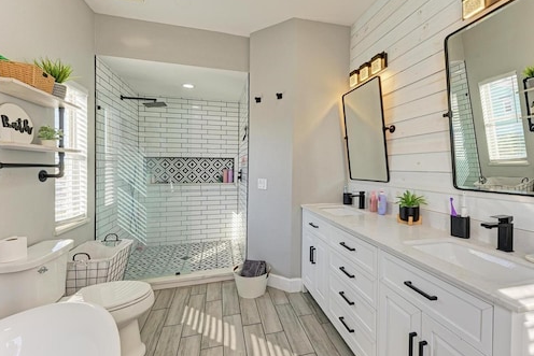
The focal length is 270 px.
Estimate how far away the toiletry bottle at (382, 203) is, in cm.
230.7
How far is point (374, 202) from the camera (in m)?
2.428
